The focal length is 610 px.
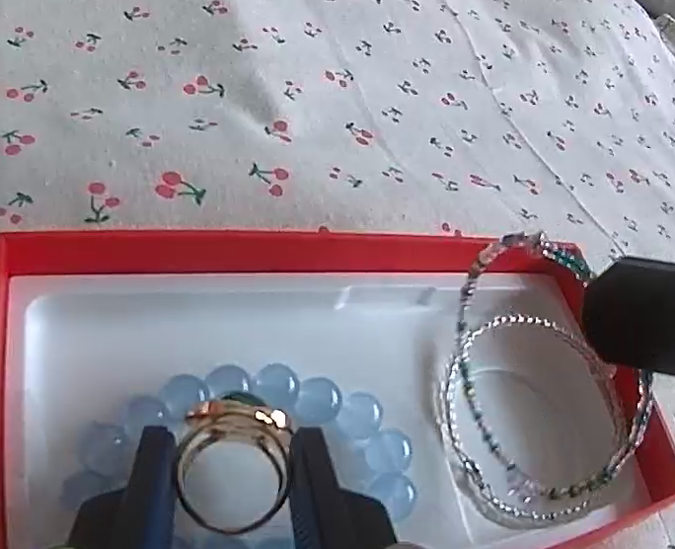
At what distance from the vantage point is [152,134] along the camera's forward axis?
22.5 centimetres

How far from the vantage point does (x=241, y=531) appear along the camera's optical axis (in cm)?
11.3

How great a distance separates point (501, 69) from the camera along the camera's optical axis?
384mm

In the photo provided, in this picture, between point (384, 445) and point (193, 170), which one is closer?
point (384, 445)

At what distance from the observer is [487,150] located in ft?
1.07

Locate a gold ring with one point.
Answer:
(226, 465)

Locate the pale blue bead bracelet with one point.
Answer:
[354, 411]

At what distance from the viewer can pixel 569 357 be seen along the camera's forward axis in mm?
181

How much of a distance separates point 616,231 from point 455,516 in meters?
0.23

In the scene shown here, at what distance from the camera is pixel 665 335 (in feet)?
0.32

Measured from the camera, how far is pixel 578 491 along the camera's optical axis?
156 mm

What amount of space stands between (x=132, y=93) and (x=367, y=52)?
0.15 meters

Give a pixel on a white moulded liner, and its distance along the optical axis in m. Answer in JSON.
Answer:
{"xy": [155, 337], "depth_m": 0.139}

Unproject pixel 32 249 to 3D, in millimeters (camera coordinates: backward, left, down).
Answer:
(-127, 70, -6)

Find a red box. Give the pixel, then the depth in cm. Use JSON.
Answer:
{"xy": [214, 250], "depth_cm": 14.8}

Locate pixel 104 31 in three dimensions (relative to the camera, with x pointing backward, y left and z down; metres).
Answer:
(-0.257, 0.107, -0.118)

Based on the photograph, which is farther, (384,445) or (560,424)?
(560,424)

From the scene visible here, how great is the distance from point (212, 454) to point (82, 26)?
8.94 inches

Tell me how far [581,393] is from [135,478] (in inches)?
5.44

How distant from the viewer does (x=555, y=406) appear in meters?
0.17

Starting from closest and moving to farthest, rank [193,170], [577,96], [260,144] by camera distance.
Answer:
1. [193,170]
2. [260,144]
3. [577,96]
